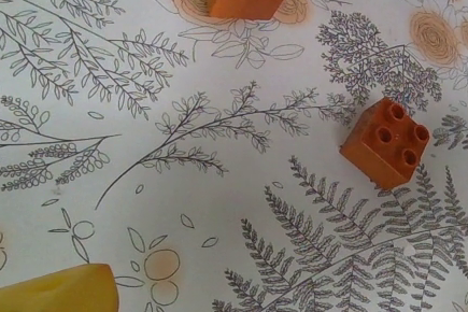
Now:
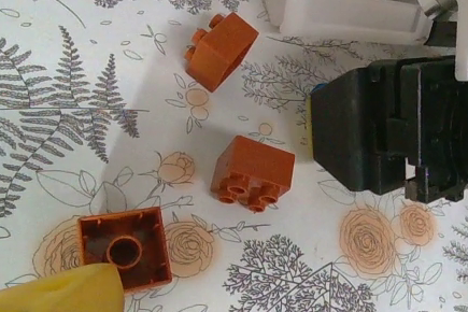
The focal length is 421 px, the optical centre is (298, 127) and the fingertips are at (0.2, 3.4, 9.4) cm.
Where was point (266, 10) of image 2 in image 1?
out of view
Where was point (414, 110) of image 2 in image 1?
out of view
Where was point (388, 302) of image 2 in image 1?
[452, 87]
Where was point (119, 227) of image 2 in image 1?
out of view
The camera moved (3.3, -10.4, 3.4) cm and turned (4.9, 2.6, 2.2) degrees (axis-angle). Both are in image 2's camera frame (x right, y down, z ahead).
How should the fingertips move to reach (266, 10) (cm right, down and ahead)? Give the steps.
In image 1: out of view, so can't triangulate
Estimated depth ≈ 29.0 cm
Right of the camera = (x - centre x) * depth / focal length = (266 - 298) * 29.0 / 421 = -2.2 cm
Down from the camera = (y - centre y) * depth / focal length = (10 - 127) * 29.0 / 421 = -8.1 cm
Offset = (right, down, depth) - fingertips = (-2.2, -8.1, 29.0) - (0.2, 3.4, 9.4) = (-2.4, -11.5, 19.6) cm
Between the fingers? no
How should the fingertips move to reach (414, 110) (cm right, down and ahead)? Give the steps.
In image 1: out of view, so can't triangulate
Estimated depth ≈ 17.0 cm
Right of the camera = (x - centre x) * depth / focal length = (414 - 298) * 17.0 / 421 = 4.7 cm
Down from the camera = (y - centre y) * depth / focal length = (110 - 127) * 17.0 / 421 = -0.7 cm
Offset = (right, down, depth) - fingertips = (4.7, -0.7, 17.0) - (0.2, 3.4, 9.4) = (4.5, -4.1, 7.6) cm
Between the fingers? no
